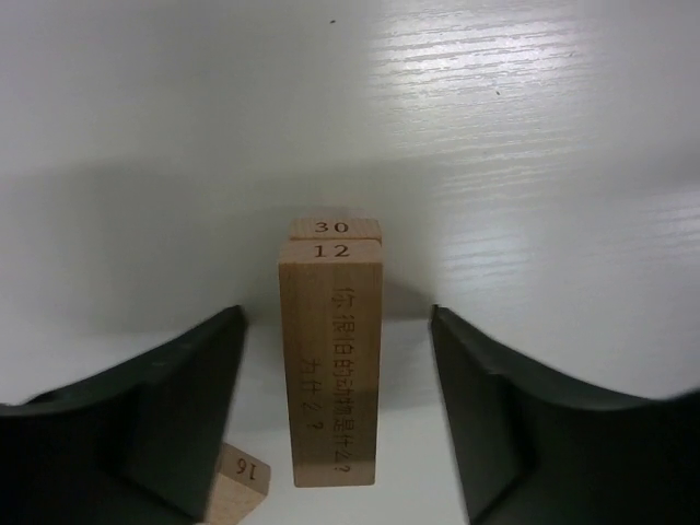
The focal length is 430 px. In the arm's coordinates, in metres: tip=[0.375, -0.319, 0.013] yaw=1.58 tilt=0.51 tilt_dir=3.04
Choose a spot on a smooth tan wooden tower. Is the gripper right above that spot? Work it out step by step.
Smooth tan wooden tower: at (330, 372)
Going straight down, the gripper lands at: (334, 316)
Gap right in the picture ≈ -0.002 m
Gap up in the picture ≈ 0.002 m
Picture right, in the arm's axes = (cos(yaw), sin(yaw)) = (cos(1.58), sin(1.58)) = (-0.009, 1.000)
Picture up, in the arm's axes = (-sin(yaw), cos(yaw)) = (-1.000, -0.009)
Move = gap right × picture right + gap up × picture up = -0.002 × (-0.009, 1.000) + 0.002 × (-1.000, -0.009) = (-0.002, -0.002) m
New position = tip + move = (0.375, -0.319) + (-0.002, -0.002) = (0.373, -0.321) m
Distance to move = √((-0.002)² + (-0.002)²) = 0.003 m
Lined up (within 0.02 m)? 0.003 < 0.02, so yes
